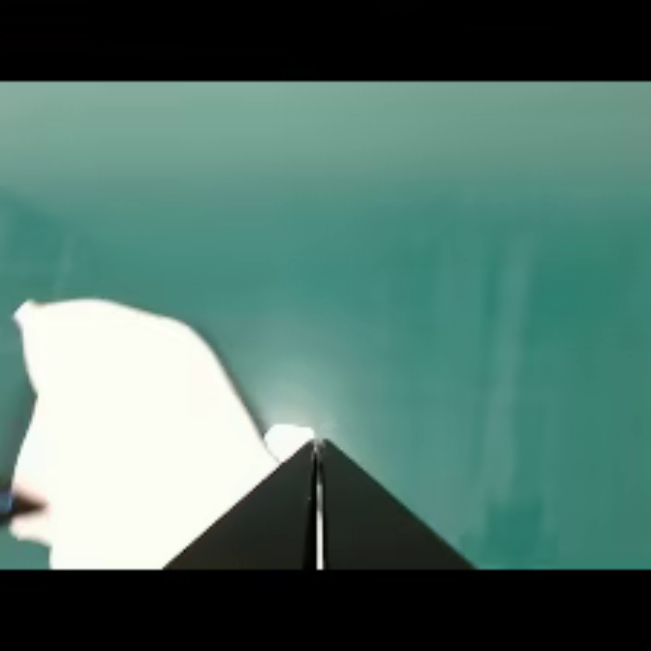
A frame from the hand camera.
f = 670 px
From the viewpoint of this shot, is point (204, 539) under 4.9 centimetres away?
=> No.
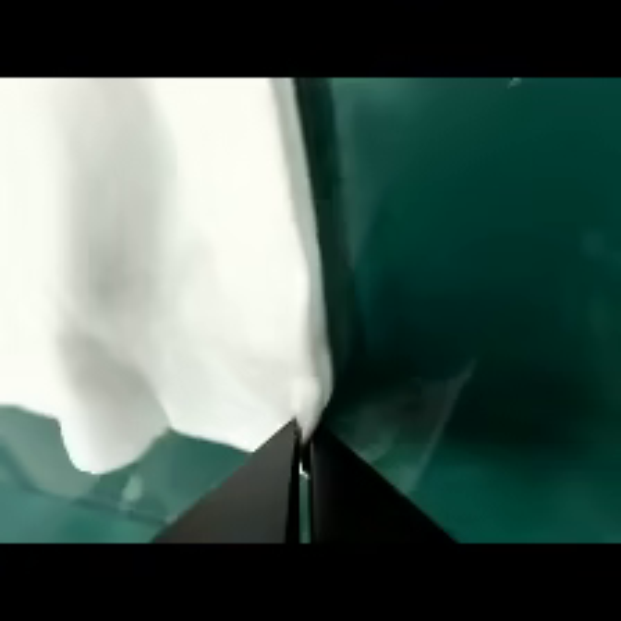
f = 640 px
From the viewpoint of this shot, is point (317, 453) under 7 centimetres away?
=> No.
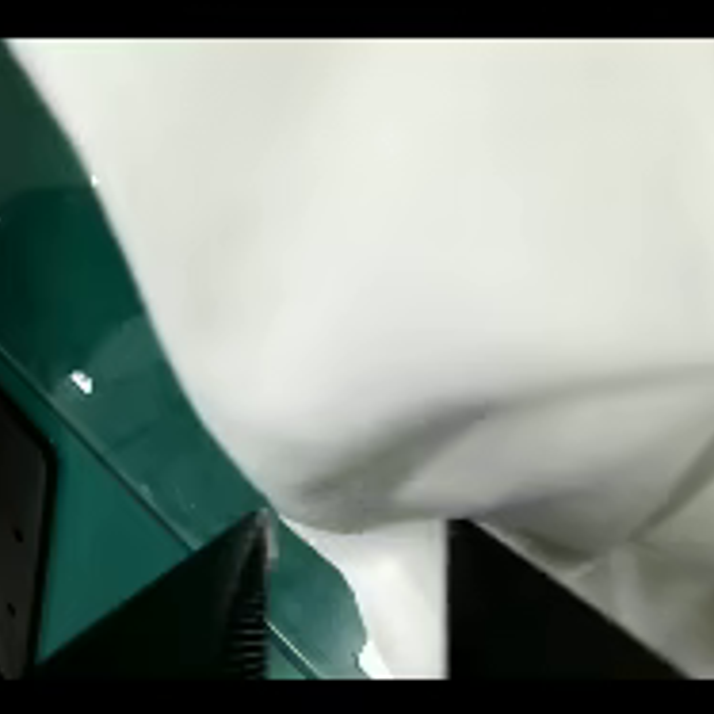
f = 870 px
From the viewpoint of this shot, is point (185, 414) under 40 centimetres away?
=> Yes.
